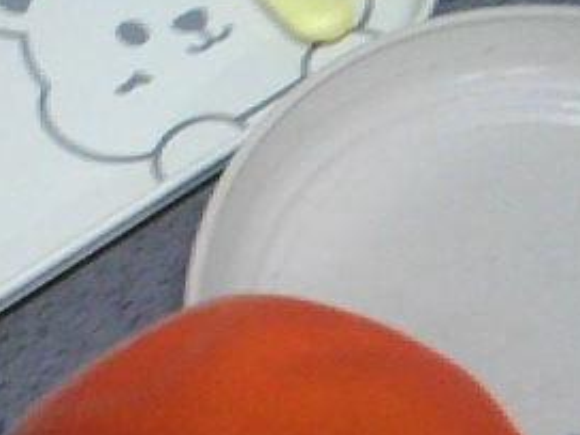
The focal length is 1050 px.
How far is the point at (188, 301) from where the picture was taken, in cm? 23.4 centimeters
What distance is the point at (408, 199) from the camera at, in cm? 28.5 centimeters
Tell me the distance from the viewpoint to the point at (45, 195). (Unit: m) 0.279 meters
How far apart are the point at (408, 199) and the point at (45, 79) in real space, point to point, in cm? 10.8 centimeters
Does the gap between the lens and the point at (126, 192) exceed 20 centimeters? Yep
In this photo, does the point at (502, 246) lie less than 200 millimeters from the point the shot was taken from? Nope
